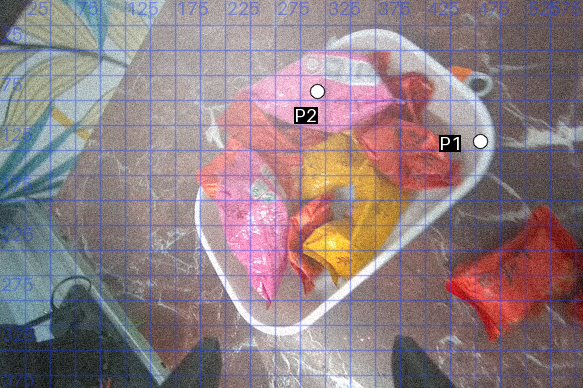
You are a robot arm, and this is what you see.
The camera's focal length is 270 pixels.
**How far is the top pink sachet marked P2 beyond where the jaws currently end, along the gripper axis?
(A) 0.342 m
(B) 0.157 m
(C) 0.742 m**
B

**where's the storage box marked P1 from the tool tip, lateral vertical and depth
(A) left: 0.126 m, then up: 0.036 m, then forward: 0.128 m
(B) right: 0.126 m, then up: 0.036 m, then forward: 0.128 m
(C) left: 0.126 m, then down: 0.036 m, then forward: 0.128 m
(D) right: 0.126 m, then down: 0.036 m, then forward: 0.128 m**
B

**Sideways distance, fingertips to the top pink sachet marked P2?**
Right: 0.009 m

